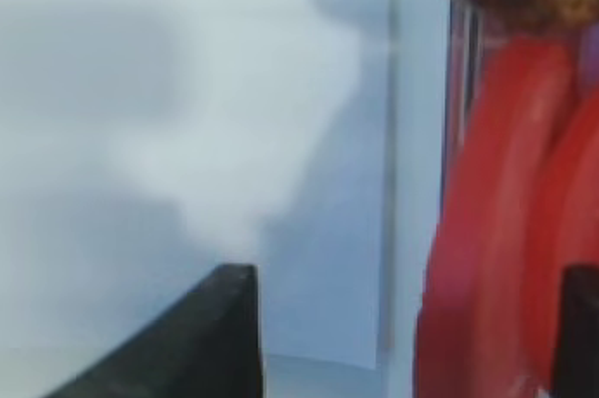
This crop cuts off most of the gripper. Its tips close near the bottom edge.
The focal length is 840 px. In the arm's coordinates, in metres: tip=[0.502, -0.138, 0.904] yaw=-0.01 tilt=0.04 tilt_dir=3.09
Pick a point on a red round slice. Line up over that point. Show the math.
Red round slice: pixel (591, 168)
Spot straight below the gripper: (411, 389)
Offset right in the image ≈ 0.029 m
Offset up in the image ≈ 0.020 m
Image right, in the arm's axes = (cos(yaw), sin(yaw)) = (cos(-0.01), sin(-0.01)) = (1.000, -0.010)
Image up, in the arm's axes = (-sin(yaw), cos(yaw)) = (0.010, 1.000)
Move = offset right × image right + offset up × image up = 0.029 × (1.000, -0.010) + 0.020 × (0.010, 1.000) = (0.029, 0.020) m
Target = tip + move = (0.502, -0.138) + (0.029, 0.020) = (0.531, -0.118) m
Distance to move = √(0.029² + 0.020²) = 0.035 m
Lined up before the move (within 0.02 m)? 0.035 ≥ 0.02, so no
